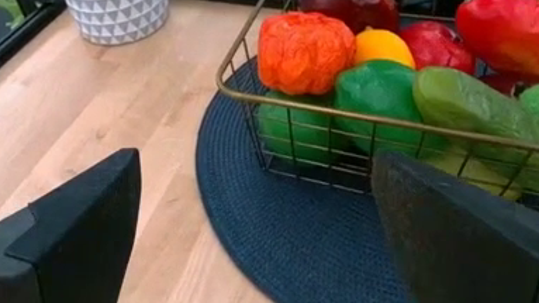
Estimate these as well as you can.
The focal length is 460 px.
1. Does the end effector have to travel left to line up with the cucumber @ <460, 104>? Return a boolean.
False
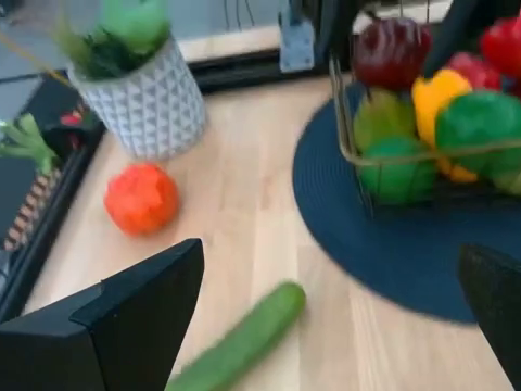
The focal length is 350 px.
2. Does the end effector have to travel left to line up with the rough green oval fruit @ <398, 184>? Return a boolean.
False
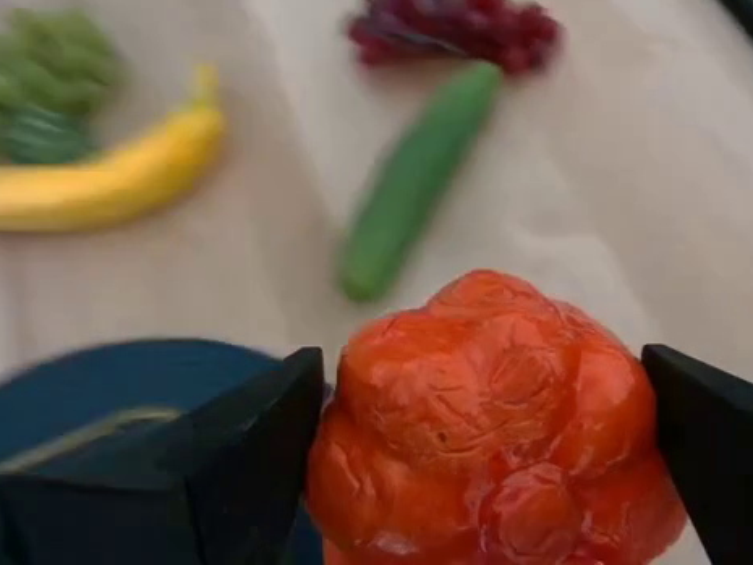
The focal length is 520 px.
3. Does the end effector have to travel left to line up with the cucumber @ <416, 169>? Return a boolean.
True
